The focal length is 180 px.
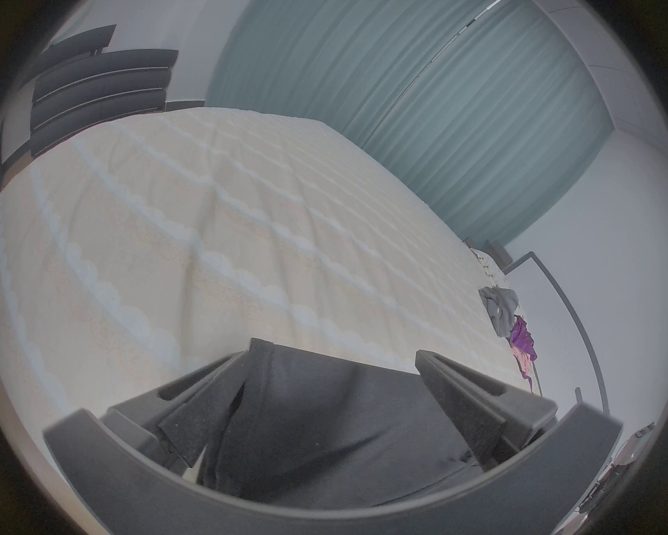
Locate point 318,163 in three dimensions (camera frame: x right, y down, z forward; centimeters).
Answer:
(-3.4, -25.0, 39.5)

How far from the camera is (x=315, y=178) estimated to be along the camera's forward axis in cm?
32.9

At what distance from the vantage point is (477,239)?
1508 millimetres

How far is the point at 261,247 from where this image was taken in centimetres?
16.6

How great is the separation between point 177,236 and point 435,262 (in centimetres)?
51.9

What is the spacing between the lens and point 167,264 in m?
0.105

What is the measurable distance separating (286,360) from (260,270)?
0.258 ft

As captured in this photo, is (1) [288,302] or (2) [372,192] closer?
(1) [288,302]

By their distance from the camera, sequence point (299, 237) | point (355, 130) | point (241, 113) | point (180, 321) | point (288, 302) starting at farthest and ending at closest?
1. point (355, 130)
2. point (241, 113)
3. point (299, 237)
4. point (288, 302)
5. point (180, 321)

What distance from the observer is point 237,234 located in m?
0.159

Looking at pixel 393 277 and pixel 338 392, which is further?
pixel 393 277

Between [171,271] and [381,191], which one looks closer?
[171,271]

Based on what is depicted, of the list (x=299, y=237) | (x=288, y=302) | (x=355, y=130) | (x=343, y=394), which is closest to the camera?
(x=343, y=394)

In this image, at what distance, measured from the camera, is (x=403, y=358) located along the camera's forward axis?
0.599 ft

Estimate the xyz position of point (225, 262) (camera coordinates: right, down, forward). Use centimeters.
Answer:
(-9.0, -0.5, 13.7)

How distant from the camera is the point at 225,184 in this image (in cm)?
18.7

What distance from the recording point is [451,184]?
1256 millimetres

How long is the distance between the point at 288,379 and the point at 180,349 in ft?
0.236

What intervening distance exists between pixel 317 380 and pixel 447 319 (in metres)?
0.291

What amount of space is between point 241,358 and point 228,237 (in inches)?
4.40

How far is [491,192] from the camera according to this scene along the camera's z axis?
1.178 m

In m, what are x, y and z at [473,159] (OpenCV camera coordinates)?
(1.120, -0.865, 1.067)

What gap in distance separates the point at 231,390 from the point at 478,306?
26.89 inches
